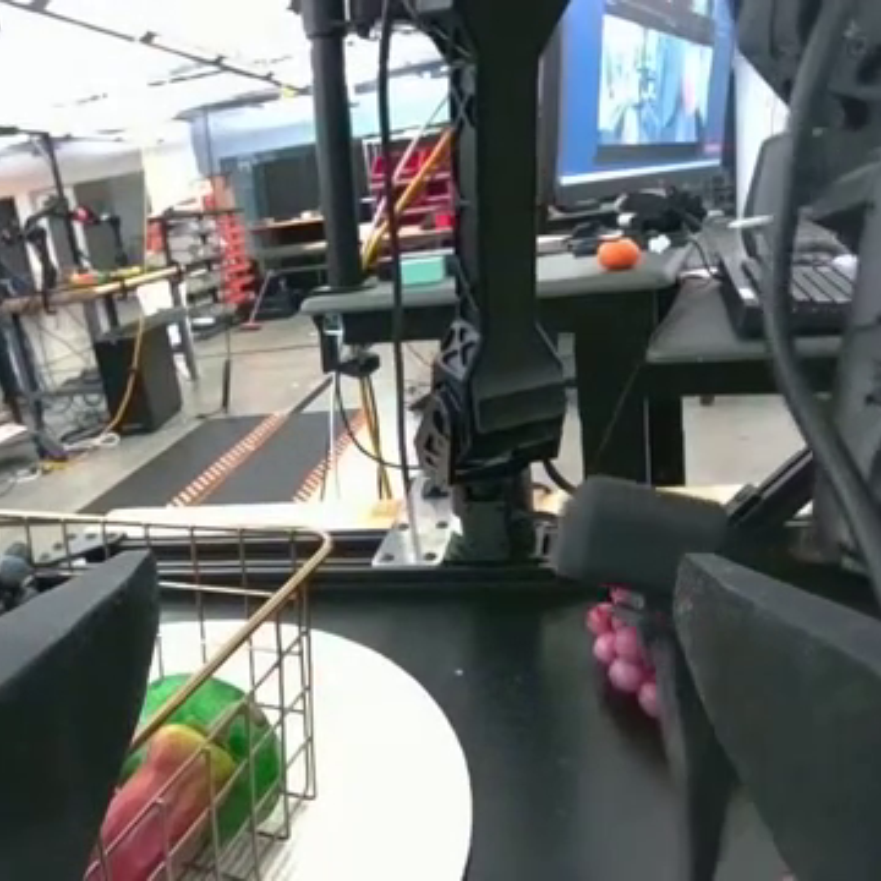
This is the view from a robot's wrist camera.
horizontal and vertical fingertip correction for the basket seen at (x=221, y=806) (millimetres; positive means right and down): -61, +183
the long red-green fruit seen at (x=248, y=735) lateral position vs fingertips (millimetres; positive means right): -52
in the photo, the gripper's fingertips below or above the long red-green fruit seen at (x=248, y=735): above
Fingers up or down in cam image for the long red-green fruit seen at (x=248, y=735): down
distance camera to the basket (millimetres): 310
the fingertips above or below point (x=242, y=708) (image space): above
